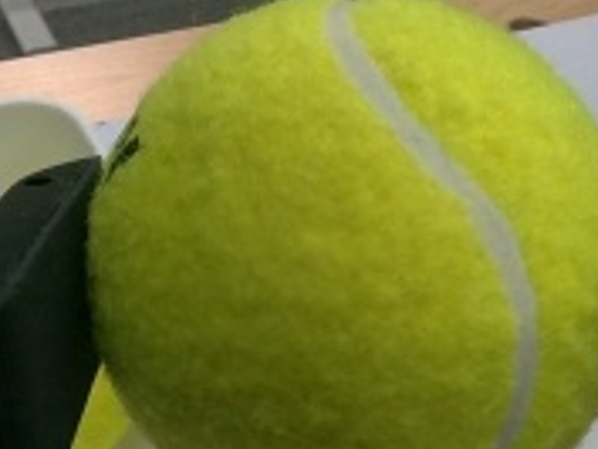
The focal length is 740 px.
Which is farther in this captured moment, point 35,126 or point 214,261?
point 35,126

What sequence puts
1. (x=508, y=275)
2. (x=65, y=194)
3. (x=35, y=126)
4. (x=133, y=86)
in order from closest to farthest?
(x=508, y=275)
(x=65, y=194)
(x=35, y=126)
(x=133, y=86)

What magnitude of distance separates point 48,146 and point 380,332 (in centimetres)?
21.0

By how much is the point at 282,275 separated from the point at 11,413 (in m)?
0.033

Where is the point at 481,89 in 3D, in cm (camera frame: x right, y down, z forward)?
(1.9, -1.4, 7.9)

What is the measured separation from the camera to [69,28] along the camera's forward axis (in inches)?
67.39

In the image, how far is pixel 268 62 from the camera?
0.080m

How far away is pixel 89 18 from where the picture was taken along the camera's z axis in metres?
1.757

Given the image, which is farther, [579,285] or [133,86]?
[133,86]

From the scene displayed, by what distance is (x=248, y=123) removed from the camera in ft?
0.255

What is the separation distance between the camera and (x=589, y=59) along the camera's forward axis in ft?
1.684

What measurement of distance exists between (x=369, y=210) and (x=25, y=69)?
1.411 feet

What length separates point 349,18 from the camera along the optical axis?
0.271 ft

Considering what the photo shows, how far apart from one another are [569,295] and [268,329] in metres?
0.032

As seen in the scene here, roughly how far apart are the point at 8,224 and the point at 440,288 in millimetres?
52

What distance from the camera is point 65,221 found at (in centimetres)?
9.2

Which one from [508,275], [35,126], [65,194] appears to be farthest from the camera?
[35,126]

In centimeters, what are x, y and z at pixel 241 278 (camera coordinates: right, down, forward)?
(-0.6, 0.6, 7.6)

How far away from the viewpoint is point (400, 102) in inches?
3.00

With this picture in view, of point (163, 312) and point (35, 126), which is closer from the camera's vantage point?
point (163, 312)

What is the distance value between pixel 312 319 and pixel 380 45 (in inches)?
1.19

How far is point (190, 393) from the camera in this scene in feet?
0.266

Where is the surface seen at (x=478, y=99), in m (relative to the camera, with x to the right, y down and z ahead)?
(0.019, -0.013, 0.078)
